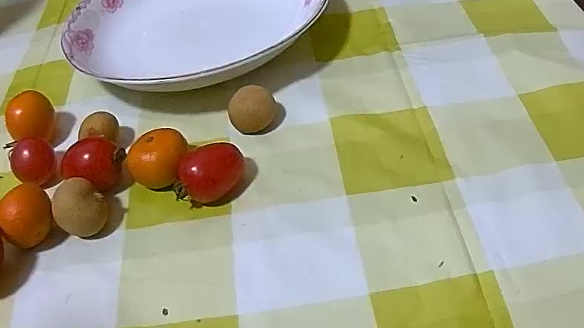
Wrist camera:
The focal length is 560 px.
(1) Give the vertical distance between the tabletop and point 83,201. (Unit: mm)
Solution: 22 millimeters
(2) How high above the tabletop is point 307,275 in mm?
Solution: 0 millimeters
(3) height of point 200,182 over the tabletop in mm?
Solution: 16 millimeters
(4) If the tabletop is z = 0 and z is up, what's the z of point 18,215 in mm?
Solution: 27 millimeters
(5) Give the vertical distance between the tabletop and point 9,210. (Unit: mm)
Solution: 30 millimeters
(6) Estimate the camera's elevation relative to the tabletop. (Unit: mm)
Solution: 202 millimeters
